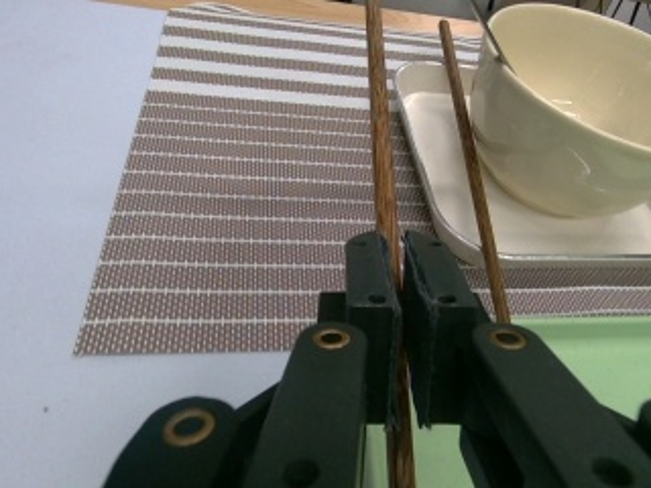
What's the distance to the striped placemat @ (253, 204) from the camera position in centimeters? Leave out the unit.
20.1
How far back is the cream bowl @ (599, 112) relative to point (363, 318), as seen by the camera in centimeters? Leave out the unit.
17.1
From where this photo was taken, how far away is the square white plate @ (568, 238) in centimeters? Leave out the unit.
21.5
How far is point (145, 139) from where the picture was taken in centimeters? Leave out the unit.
21.8
